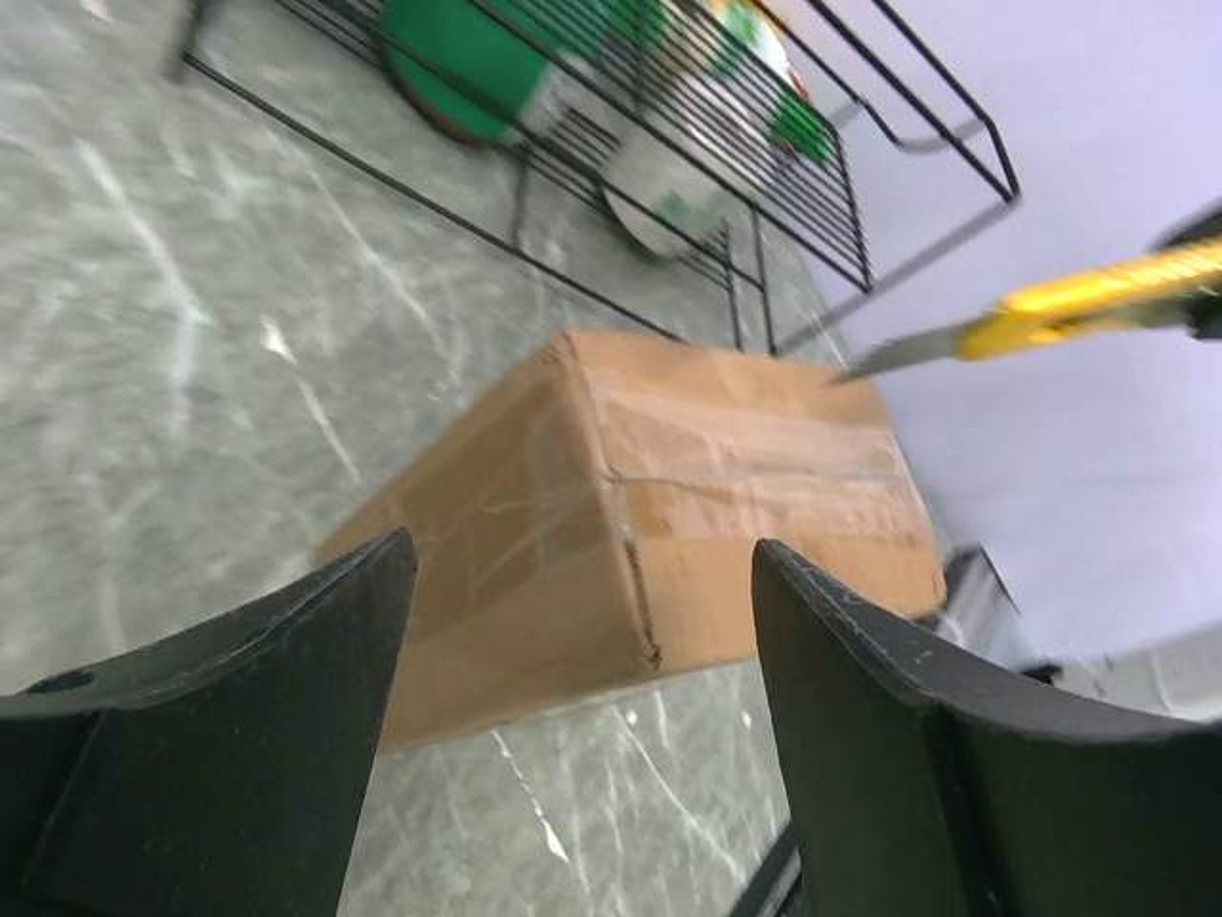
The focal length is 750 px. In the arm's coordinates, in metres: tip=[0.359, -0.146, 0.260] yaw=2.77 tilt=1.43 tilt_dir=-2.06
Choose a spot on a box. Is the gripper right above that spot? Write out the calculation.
Box: pixel (587, 516)
Spot straight below the gripper: (239, 715)
Error right in the picture: about 0.026 m
Error up in the picture: about 0.027 m
Picture right, in the arm's axes = (cos(yaw), sin(yaw)) = (cos(2.77), sin(2.77)) = (-0.932, 0.363)
Picture up, in the arm's axes = (-sin(yaw), cos(yaw)) = (-0.363, -0.932)
Move = error right * picture right + error up * picture up = 0.026 * (-0.932, 0.363) + 0.027 * (-0.363, -0.932) = (-0.034, -0.016) m
New position = tip + move = (0.359, -0.146) + (-0.034, -0.016) = (0.325, -0.162) m
Length of the move = sqrt((-0.034)^2 + (-0.016)^2) = 0.038 m
Lined up (within 0.02 m)? 0.038 >= 0.02, so no
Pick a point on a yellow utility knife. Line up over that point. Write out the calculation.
Yellow utility knife: pixel (1169, 287)
Spot straight below the gripper: (239, 715)
Error right in the picture: about 0.090 m
Error up in the picture: about 0.058 m
Picture right, in the arm's axes = (cos(yaw), sin(yaw)) = (cos(2.77), sin(2.77)) = (-0.932, 0.363)
Picture up, in the arm's axes = (-sin(yaw), cos(yaw)) = (-0.363, -0.932)
Move = error right * picture right + error up * picture up = 0.090 * (-0.932, 0.363) + 0.058 * (-0.363, -0.932) = (-0.105, -0.021) m
New position = tip + move = (0.359, -0.146) + (-0.105, -0.021) = (0.254, -0.167) m
Length of the move = sqrt((-0.105)^2 + (-0.021)^2) = 0.107 m
Lined up before the move (within 0.02 m)? 0.107 >= 0.02, so no
